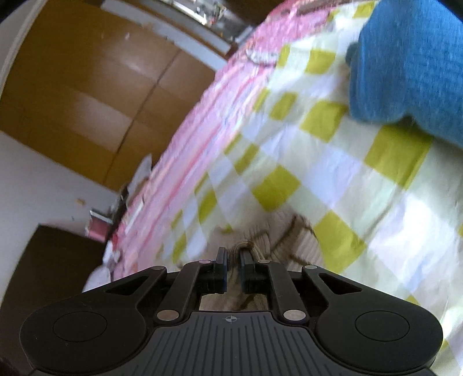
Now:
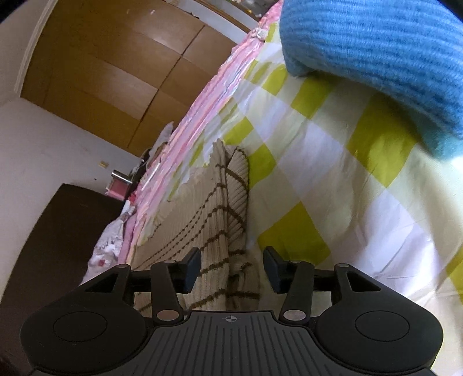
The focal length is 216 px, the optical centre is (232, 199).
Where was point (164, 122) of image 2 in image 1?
[141, 154]
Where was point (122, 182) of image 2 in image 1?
[102, 222]
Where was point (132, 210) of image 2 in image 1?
[118, 256]
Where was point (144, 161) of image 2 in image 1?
[123, 198]
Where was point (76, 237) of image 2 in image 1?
[60, 284]
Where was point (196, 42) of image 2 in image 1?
[171, 69]
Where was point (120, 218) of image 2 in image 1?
[106, 266]
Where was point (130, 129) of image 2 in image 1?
[106, 163]
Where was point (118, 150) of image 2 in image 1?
[94, 185]
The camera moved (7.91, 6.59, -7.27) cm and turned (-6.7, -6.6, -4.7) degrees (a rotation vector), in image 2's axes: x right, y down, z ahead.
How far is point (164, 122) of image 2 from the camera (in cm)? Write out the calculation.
In image 1: (141, 154)
Lens distortion: too large to triangulate
Depth: about 217.4 cm
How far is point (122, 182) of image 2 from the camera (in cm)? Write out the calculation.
In image 1: (102, 222)
Lens distortion: too large to triangulate
Depth: about 165.5 cm
